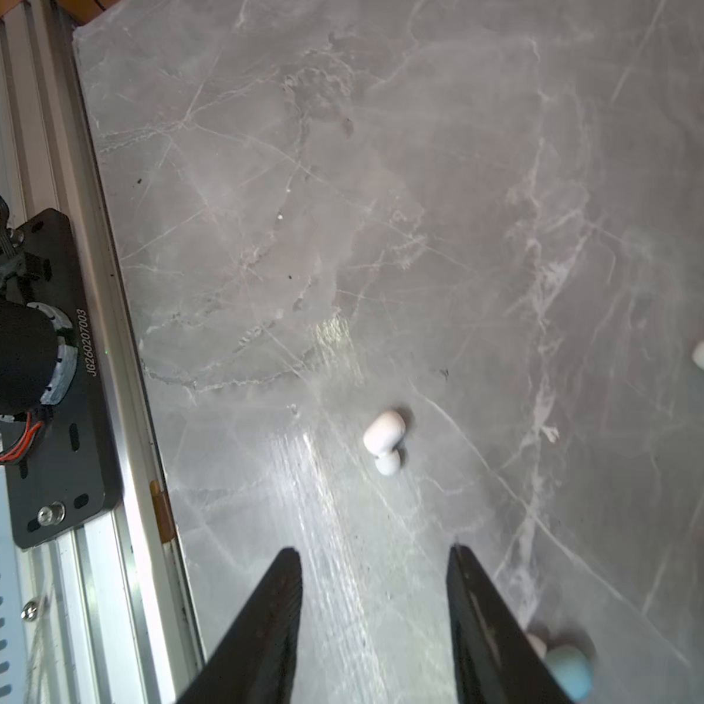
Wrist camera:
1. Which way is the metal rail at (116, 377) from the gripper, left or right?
left
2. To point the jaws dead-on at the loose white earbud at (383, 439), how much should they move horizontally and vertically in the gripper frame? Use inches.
right by 0.2, down by 1.3
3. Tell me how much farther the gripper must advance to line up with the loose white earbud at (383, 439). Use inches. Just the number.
3.3
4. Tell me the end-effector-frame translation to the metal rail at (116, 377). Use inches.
left by 6.2, down by 1.6, forward by 5.9
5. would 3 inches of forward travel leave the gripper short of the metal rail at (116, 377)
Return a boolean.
true
